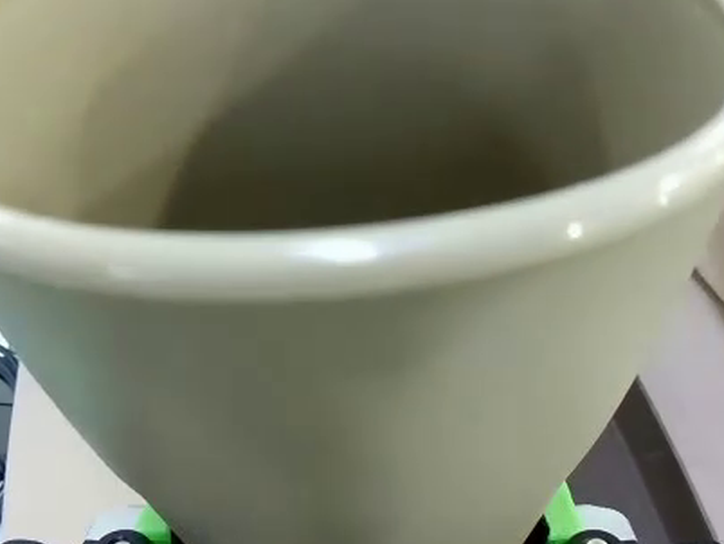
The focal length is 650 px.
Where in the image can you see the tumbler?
(344, 235)

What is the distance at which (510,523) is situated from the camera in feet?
0.251

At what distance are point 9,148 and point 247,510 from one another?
0.055 meters

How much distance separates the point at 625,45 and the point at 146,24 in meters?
0.071

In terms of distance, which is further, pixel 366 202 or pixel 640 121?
pixel 366 202

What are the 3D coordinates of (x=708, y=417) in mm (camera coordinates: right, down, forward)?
(251, 105, 421)

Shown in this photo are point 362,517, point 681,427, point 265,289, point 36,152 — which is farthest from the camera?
point 681,427

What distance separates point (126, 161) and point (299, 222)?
37 millimetres

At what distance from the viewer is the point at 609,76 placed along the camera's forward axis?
86mm

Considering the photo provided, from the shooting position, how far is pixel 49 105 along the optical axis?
0.273ft

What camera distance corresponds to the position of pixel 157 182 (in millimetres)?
107

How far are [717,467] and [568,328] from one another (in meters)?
0.438

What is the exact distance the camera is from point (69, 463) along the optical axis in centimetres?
40.9

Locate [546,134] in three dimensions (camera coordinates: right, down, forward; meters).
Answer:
(0.030, -0.022, 0.101)

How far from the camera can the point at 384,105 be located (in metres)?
0.113

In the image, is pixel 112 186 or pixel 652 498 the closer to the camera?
pixel 112 186

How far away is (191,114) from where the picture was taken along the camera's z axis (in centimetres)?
10.6

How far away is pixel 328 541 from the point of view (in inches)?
2.64
